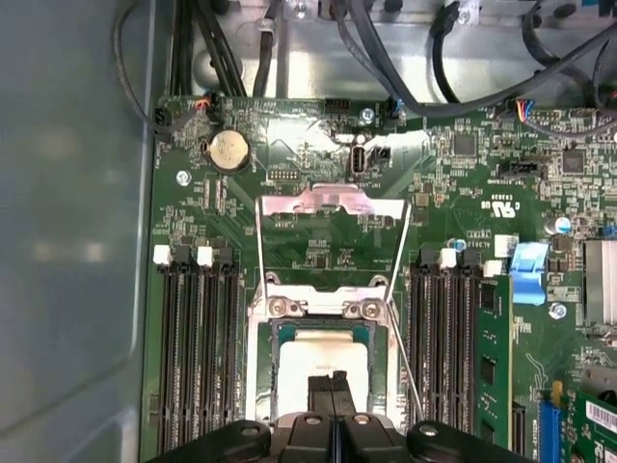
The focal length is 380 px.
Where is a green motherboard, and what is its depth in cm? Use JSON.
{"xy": [301, 211], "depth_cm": 15.3}
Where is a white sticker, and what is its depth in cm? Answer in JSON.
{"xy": [599, 415], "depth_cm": 15.9}
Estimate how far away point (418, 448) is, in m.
0.097
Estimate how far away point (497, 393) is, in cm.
16.9
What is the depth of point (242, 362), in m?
0.191
